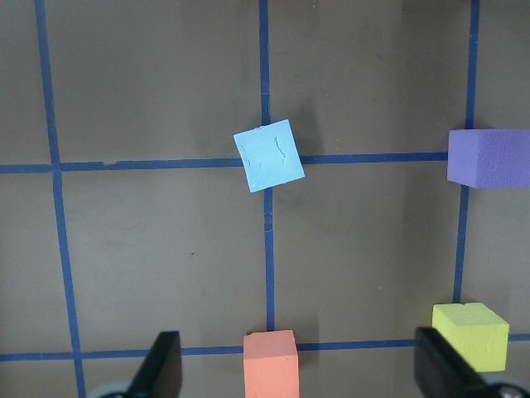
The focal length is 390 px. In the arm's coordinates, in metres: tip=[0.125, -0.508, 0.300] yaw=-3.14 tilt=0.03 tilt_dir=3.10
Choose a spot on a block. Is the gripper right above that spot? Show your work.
Block: pixel (472, 327)
Where the gripper would land: (270, 219)
Offset right in the image: about 0.221 m
Offset up in the image: about -0.119 m
Image right, in the arm's axes = (cos(yaw), sin(yaw)) = (cos(-3.14), sin(-3.14)) = (-1.000, -0.002)
Image up, in the arm's axes = (-sin(yaw), cos(yaw)) = (0.002, -1.000)
Move = offset right * image right + offset up * image up = 0.221 * (-1.000, -0.002) + (-0.119) * (0.002, -1.000) = (-0.221, 0.119) m
Target = tip + move = (0.125, -0.508) + (-0.221, 0.119) = (-0.096, -0.389) m
Length of the move = sqrt((-0.221)^2 + 0.119^2) = 0.251 m
Lined up (within 0.02 m)? 0.251 >= 0.02, so no
